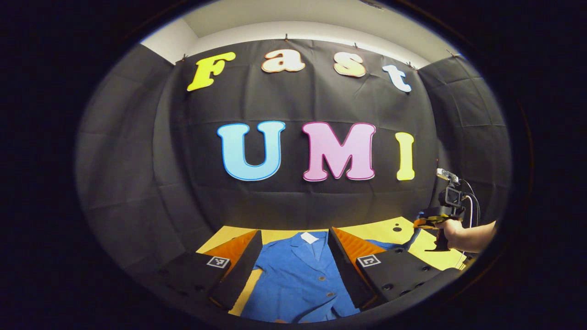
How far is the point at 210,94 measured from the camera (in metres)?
0.64

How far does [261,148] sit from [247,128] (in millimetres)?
134

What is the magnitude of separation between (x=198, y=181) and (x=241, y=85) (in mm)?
647

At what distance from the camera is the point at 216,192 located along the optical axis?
0.71 metres

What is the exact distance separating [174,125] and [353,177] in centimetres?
110.1

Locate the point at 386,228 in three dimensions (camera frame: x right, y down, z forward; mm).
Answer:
(547, 397, 658)

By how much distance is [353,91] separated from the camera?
25.07 inches

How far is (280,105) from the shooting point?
25.75 inches

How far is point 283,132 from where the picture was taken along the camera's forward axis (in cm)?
67.2

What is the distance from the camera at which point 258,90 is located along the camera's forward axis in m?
0.64

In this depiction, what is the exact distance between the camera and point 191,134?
666 mm

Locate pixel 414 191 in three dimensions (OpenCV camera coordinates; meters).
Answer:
(0.806, 0.172, 0.714)

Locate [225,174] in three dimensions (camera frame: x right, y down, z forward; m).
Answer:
(-0.347, 0.035, 0.698)

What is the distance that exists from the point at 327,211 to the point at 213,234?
73.5cm

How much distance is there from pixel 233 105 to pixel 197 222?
0.82 meters

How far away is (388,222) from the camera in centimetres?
72.1

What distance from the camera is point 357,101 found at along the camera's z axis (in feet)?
2.11

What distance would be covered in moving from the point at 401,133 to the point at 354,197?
519 mm
